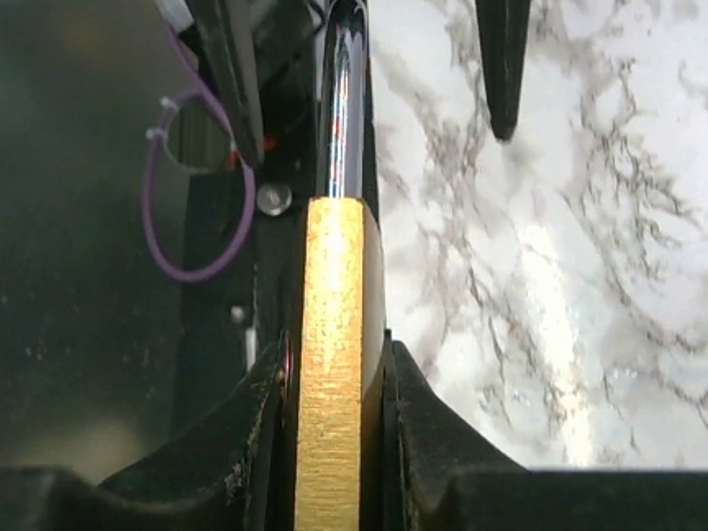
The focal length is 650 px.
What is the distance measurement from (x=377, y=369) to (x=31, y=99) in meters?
0.658

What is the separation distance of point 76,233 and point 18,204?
0.248 ft

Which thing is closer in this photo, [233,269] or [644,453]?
[644,453]

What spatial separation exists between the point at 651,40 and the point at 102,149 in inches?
19.40

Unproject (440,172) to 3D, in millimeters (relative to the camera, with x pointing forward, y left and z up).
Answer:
(520, -70, 75)

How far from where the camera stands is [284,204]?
0.528 metres

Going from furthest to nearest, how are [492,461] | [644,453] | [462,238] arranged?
[462,238] → [644,453] → [492,461]

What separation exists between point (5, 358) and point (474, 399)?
14.84 inches

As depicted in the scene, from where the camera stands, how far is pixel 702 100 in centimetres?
49.9

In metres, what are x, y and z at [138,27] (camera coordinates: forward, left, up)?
(0.656, 0.219, 0.242)

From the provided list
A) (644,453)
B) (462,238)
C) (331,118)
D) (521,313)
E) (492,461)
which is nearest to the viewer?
(492,461)

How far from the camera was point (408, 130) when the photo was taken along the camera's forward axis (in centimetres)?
54.2

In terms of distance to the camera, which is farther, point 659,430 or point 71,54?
point 71,54

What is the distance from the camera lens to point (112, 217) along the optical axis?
1.851 ft

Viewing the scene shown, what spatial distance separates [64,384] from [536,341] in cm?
36.2

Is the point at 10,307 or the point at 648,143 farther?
the point at 10,307

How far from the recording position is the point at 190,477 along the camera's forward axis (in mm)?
75

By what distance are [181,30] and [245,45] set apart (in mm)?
319

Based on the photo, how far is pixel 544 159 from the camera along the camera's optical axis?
50.6cm

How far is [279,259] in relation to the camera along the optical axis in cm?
51.3

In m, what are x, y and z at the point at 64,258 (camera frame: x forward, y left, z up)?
(0.556, 0.248, 0.006)

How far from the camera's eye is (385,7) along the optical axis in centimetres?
60.4

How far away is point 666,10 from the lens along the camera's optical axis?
21.29 inches
